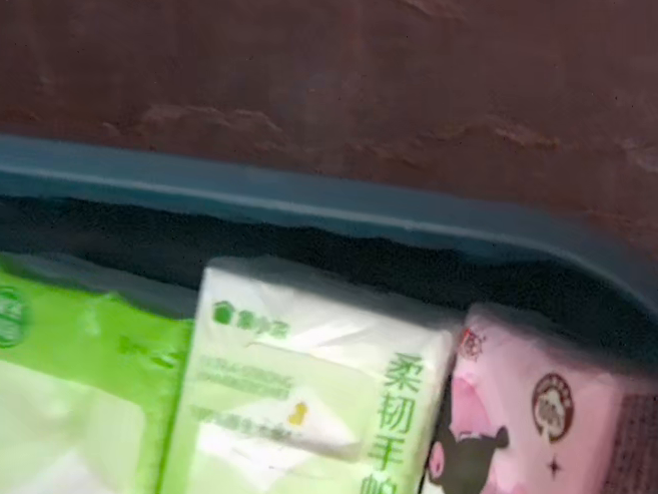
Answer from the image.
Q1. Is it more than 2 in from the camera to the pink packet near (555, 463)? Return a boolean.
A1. True

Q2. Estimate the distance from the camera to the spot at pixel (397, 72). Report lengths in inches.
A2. 6.8 in.

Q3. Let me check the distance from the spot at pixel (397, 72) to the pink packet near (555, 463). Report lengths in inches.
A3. 3.9 in.

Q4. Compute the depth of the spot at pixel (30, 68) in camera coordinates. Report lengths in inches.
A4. 8.2 in.

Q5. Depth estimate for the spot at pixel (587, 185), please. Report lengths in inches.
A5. 6.1 in.

